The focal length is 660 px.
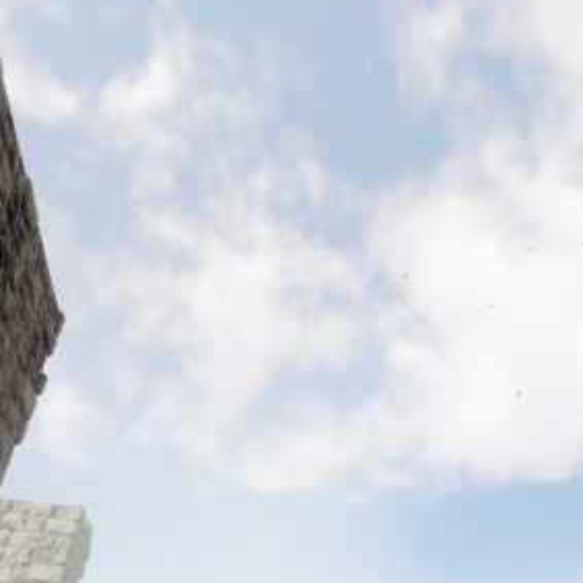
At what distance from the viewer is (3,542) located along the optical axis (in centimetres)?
1566

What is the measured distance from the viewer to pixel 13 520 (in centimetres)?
1605

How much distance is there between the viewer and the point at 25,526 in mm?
15970

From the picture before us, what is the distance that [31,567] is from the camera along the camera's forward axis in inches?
603

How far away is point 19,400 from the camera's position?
32.5 feet

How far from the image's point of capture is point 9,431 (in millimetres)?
9665

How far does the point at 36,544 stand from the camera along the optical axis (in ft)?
51.5

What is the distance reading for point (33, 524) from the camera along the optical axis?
1603 cm

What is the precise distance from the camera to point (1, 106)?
8.49 metres
